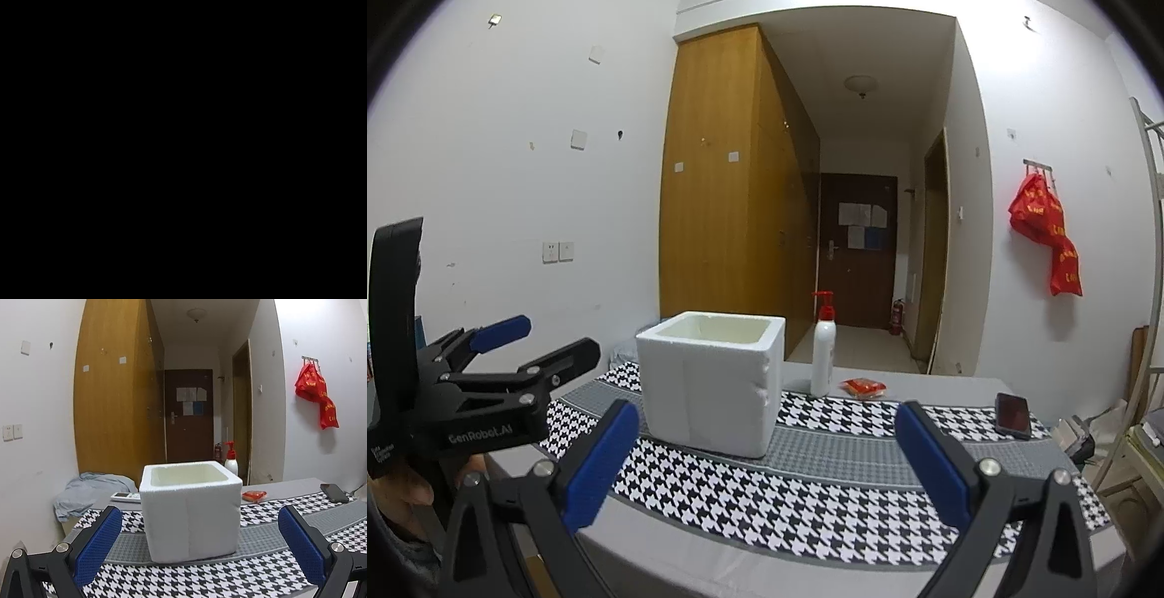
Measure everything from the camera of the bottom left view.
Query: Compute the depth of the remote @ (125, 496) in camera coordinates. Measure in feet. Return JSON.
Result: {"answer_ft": 2.0}
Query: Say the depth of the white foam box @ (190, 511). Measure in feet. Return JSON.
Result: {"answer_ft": 1.0}
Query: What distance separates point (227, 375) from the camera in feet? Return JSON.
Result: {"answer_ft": 10.5}
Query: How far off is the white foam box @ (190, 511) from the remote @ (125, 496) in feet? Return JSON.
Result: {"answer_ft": 1.3}
